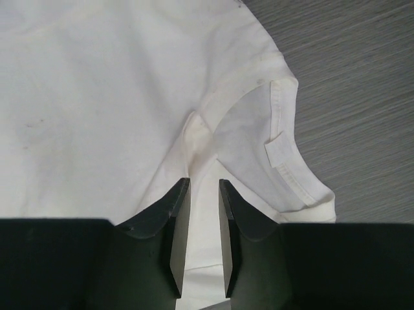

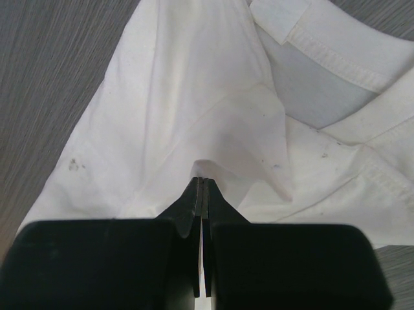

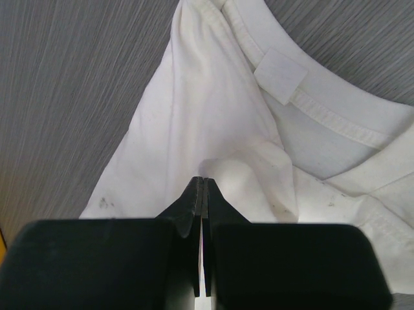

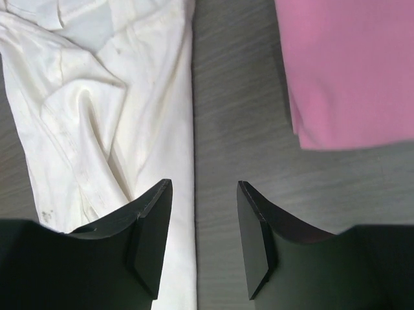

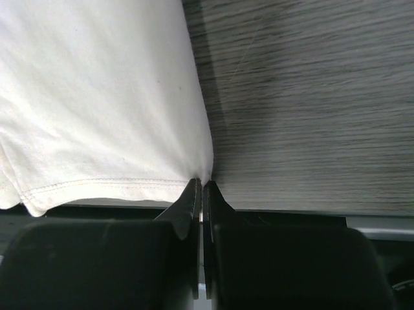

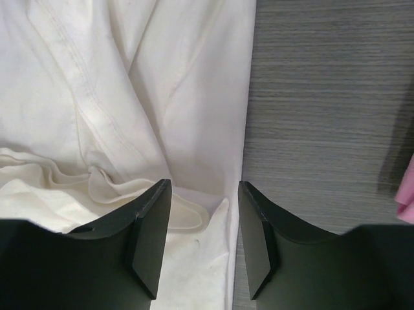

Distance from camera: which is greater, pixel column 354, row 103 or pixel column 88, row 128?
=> Pixel column 88, row 128 is further.
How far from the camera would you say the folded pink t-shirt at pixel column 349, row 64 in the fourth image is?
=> Roughly 140 millimetres.
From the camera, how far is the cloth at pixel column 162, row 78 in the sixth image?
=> 204 millimetres from the camera.
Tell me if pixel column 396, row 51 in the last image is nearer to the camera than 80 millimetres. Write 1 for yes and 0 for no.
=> 0
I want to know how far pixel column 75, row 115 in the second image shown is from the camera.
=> Depth: 266 millimetres.
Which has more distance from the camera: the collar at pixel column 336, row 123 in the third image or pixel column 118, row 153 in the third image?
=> Pixel column 118, row 153 in the third image, by depth.
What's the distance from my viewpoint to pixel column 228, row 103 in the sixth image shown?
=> Approximately 200 millimetres.
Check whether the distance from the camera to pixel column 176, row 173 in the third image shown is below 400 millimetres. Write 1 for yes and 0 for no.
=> 1
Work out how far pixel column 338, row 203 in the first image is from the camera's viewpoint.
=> 283 millimetres, roughly.
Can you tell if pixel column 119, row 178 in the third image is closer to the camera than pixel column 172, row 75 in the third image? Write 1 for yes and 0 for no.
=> 0
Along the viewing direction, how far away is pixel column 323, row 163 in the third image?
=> Roughly 177 millimetres from the viewpoint.
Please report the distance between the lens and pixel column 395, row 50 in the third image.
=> About 141 millimetres.
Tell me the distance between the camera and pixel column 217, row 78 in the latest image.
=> It's roughly 197 millimetres from the lens.
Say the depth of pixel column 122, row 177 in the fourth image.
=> The camera is 281 millimetres from pixel column 122, row 177 in the fourth image.
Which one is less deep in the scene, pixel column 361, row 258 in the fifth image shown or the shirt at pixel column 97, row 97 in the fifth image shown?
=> That would be pixel column 361, row 258 in the fifth image shown.
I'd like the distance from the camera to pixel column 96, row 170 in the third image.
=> Depth: 310 millimetres.
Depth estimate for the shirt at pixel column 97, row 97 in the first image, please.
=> The depth is 245 millimetres.
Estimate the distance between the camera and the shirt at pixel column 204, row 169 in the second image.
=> That's 218 millimetres.
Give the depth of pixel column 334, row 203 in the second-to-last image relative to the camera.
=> 143 millimetres from the camera.
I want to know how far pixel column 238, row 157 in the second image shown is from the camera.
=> 195 millimetres or so.
